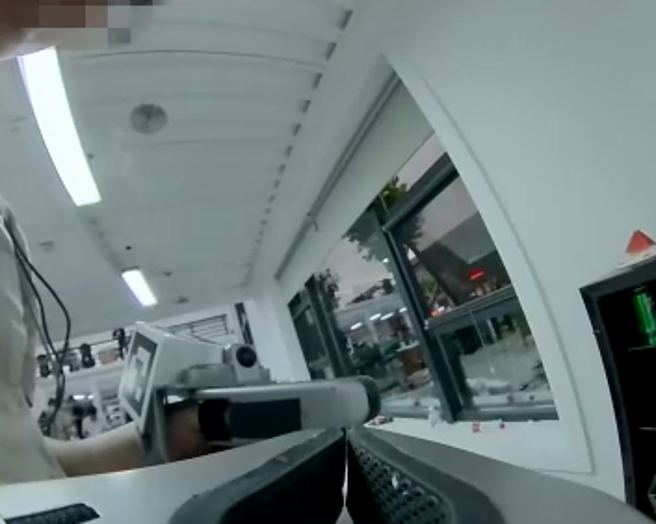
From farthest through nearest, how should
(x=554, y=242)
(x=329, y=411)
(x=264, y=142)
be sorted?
1. (x=264, y=142)
2. (x=554, y=242)
3. (x=329, y=411)

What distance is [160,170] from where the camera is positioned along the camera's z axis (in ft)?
6.99

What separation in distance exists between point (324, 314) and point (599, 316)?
2823mm

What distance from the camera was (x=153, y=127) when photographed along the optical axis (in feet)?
4.37

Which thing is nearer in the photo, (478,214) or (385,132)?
(478,214)

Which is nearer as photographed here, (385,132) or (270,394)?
(270,394)

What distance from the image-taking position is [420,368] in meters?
1.90

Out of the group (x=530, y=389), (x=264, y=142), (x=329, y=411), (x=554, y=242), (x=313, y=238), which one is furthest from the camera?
(x=313, y=238)

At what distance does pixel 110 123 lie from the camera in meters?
1.56

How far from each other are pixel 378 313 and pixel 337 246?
2.464 ft

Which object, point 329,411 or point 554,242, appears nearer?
point 329,411

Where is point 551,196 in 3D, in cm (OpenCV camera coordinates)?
(77.1, -25.1, 81.4)

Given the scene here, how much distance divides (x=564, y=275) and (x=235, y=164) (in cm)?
247.1

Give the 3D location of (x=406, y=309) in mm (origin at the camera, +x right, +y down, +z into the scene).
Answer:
(565, 338, 1950)

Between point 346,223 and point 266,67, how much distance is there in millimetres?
1323

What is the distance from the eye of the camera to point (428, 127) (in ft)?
4.92

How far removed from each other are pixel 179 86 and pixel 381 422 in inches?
115.57

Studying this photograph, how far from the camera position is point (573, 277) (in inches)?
30.14

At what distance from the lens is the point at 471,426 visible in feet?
4.45

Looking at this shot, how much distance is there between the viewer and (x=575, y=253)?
0.76 meters

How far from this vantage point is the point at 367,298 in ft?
7.78

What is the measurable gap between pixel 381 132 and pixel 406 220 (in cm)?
63.1

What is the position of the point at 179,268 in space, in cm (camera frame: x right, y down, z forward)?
(-206.4, 5.9, 367.1)
